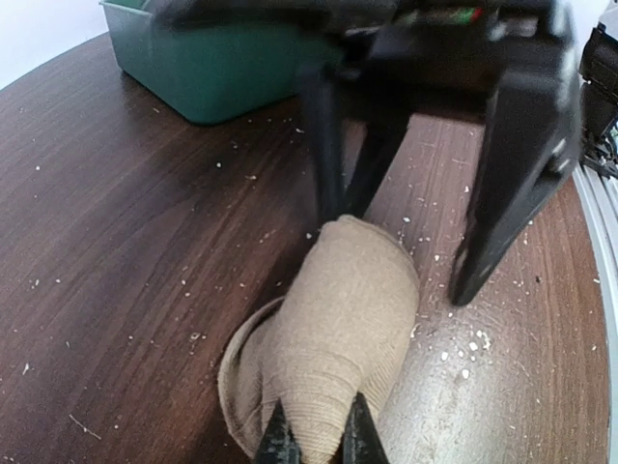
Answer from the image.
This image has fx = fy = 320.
[INFO] depth to the surface at column 404, row 197: 19.4 centimeters
[INFO] the surface at column 476, row 259 depth (from camera): 9.1 centimeters
[INFO] closer to camera (the surface at column 173, row 405 vs the surface at column 182, row 94): the surface at column 173, row 405
[INFO] the surface at column 71, row 171 rearward offset from the surface at column 225, row 418: 7.2 centimeters
[INFO] the surface at column 74, row 305 distance from viewpoint: 12.5 centimeters
[INFO] real distance the surface at column 173, row 405 to the surface at column 476, row 259: 12.1 centimeters
